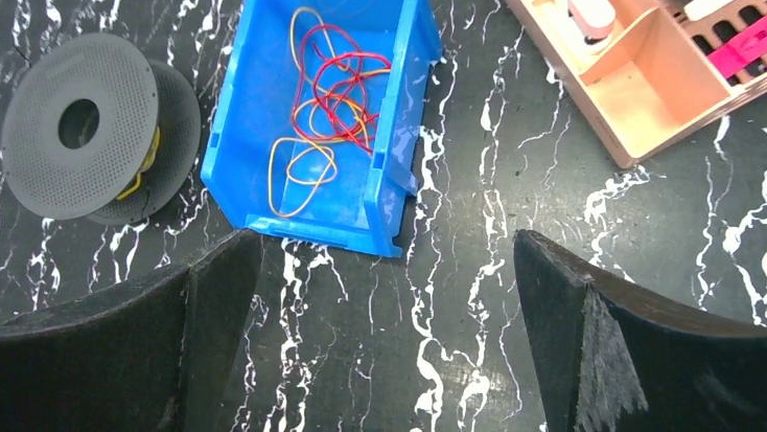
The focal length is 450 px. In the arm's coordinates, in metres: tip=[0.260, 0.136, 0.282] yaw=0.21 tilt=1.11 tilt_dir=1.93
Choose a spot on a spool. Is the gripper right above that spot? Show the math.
Spool: pixel (98, 154)
Going straight down, the gripper lands at: (478, 267)
Offset right in the image ≈ -0.363 m
Offset up in the image ≈ 0.112 m
Image right, in the arm's axes = (cos(yaw), sin(yaw)) = (cos(0.21), sin(0.21)) = (0.978, 0.208)
Image up, in the arm's axes = (-sin(yaw), cos(yaw)) = (-0.208, 0.978)
Move = offset right × image right + offset up × image up = -0.363 × (0.978, 0.208) + 0.112 × (-0.208, 0.978) = (-0.378, 0.034) m
New position = tip + move = (0.260, 0.136) + (-0.378, 0.034) = (-0.118, 0.170) m
Distance to move = √((-0.378)² + 0.034²) = 0.380 m
Lined up (within 0.02 m)? 0.380 ≥ 0.02, so no
